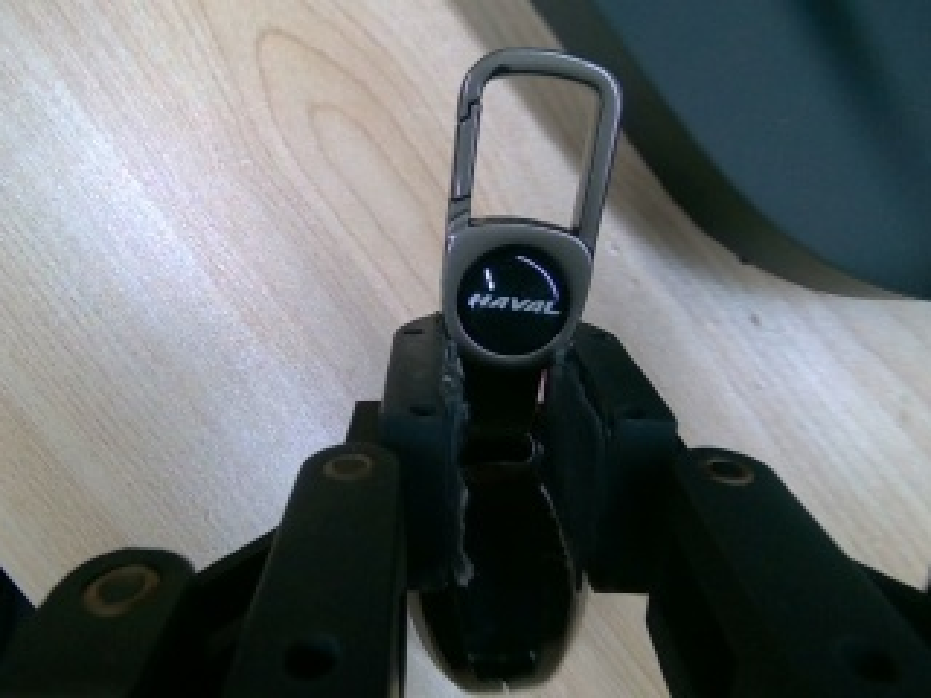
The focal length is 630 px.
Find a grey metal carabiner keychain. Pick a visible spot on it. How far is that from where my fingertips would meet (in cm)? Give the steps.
Where the fingertips would meet: pixel (497, 385), depth ~ 11.2 cm
Grey metal carabiner keychain: pixel (519, 260), depth ~ 8.4 cm
Ahead = object depth - fingertip depth = 8.4 - 11.2 = -2.8 cm
Right of the fingertips ~ 0.1 cm
Down from the fingertips ~ -1.8 cm
Total distance = sqrt(ahead**2 + right**2 + down**2) = sqrt((-2.8)**2 + 0.1**2 + (-1.8)**2) = 3.3 cm
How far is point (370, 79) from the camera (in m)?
0.152
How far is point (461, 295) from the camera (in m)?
0.086
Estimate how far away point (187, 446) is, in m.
0.161
